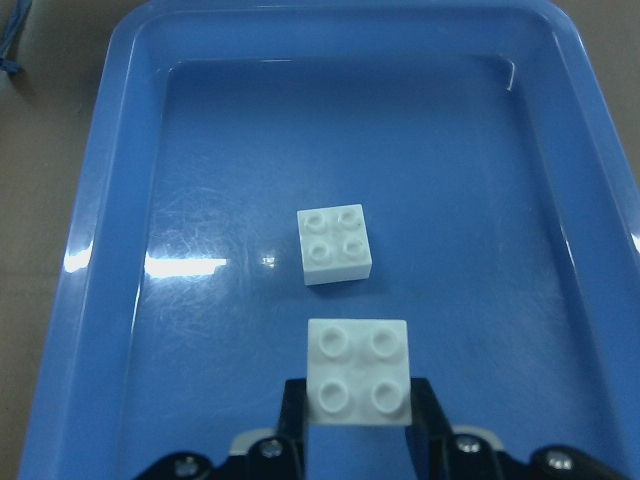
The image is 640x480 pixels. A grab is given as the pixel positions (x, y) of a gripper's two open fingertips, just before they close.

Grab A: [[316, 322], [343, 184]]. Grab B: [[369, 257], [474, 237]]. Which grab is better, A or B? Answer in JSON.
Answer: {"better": "A", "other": "finger_hits_object"}

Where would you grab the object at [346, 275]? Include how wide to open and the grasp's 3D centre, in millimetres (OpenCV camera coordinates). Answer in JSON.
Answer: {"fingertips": [[279, 254], [386, 244]], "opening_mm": 54, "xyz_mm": [4, 6, 231]}

